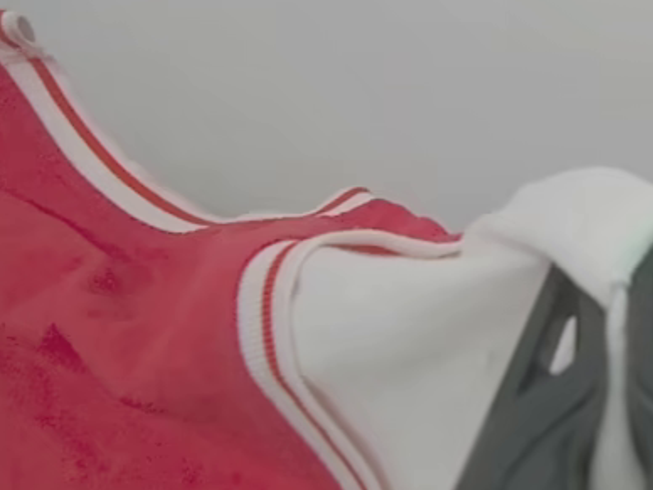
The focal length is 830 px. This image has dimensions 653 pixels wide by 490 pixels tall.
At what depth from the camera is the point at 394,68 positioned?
1.887 ft

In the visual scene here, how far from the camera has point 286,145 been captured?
2.289 feet

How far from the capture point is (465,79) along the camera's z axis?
548mm

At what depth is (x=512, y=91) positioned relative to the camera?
0.532 m

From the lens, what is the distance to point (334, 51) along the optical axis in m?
0.598

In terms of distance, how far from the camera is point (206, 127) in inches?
29.15

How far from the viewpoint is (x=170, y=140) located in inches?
30.60

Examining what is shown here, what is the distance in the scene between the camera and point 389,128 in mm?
619

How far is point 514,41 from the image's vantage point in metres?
0.503
